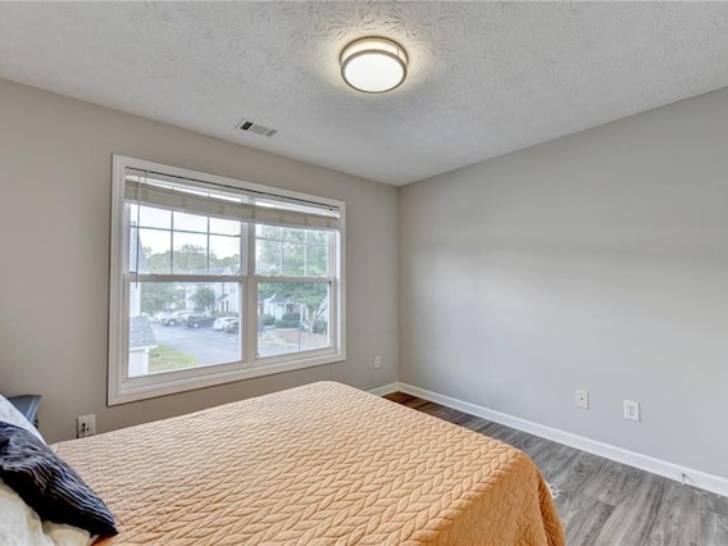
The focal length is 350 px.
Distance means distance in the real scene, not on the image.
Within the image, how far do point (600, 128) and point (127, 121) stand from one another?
11.0ft

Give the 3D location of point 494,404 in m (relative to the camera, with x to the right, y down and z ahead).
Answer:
(1.19, 1.20, 3.20)

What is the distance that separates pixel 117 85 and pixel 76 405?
1955 mm

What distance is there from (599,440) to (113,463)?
2968 millimetres

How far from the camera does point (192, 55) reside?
1.81 m

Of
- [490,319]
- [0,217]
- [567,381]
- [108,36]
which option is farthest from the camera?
[490,319]

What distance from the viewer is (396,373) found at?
409cm

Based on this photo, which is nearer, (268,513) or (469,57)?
(268,513)

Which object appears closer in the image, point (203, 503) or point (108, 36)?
point (203, 503)

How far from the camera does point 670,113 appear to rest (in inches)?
89.7

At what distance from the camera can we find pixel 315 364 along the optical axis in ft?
11.0

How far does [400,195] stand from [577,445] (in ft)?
9.59

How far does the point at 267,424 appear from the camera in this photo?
5.47 feet

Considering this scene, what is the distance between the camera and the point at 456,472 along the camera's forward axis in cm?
124

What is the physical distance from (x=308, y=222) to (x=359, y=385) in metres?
1.78

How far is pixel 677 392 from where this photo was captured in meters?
2.23

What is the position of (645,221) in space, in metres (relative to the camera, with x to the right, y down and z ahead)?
(1.91, -0.35, 2.38)

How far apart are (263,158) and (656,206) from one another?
298 cm

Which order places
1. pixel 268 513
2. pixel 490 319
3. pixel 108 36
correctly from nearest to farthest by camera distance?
pixel 268 513, pixel 108 36, pixel 490 319

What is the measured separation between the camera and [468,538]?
103cm

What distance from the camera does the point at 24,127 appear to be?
2056mm

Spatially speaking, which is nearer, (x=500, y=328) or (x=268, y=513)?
(x=268, y=513)

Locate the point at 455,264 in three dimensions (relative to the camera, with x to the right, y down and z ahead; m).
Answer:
(0.92, -0.08, 3.54)
